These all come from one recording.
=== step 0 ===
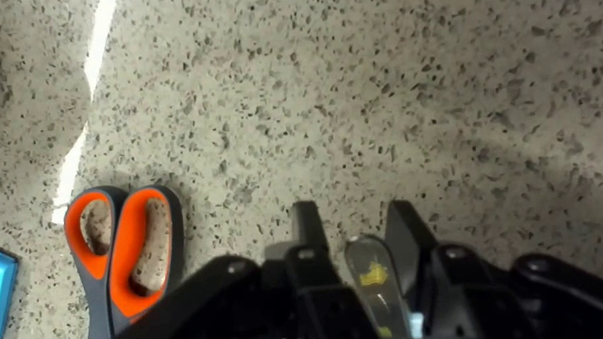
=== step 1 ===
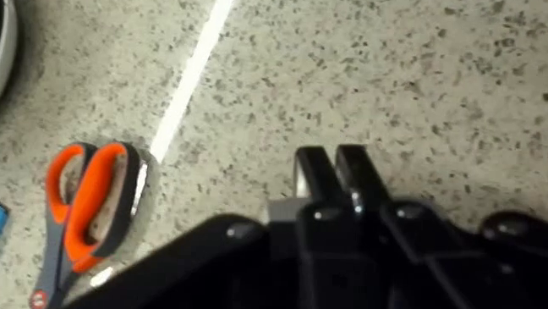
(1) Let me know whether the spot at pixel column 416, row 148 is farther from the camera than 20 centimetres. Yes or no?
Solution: yes
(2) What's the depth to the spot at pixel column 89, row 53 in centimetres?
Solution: 42
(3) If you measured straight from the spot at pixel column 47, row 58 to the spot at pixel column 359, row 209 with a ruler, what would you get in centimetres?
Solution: 36
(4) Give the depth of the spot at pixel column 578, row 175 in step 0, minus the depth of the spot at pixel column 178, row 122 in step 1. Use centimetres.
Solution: -15
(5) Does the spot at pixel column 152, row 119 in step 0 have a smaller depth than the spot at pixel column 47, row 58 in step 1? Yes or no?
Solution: yes
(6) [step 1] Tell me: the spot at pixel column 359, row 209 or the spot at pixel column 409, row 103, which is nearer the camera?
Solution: spot at pixel column 359, row 209
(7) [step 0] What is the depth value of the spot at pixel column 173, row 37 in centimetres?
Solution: 26
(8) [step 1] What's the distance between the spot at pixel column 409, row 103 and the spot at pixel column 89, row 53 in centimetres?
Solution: 24
